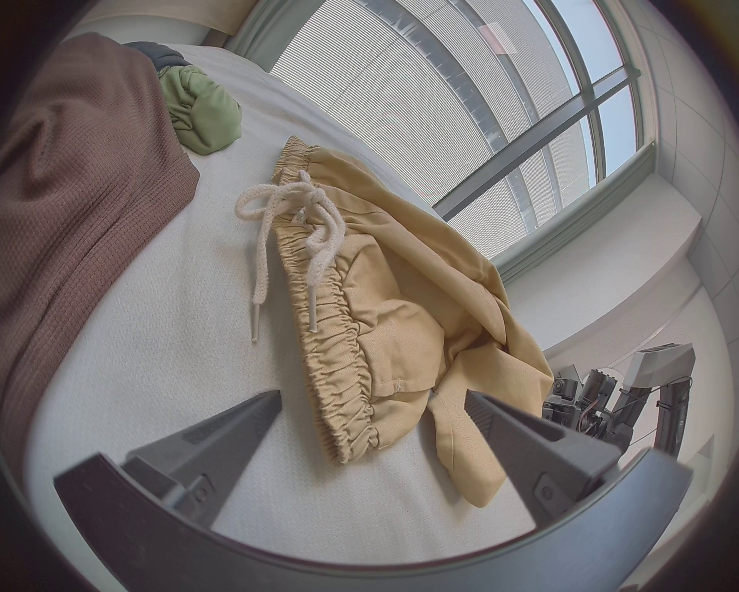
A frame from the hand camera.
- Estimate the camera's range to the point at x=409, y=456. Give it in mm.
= 111
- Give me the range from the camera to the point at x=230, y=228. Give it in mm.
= 108
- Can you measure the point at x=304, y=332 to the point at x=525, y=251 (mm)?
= 2015
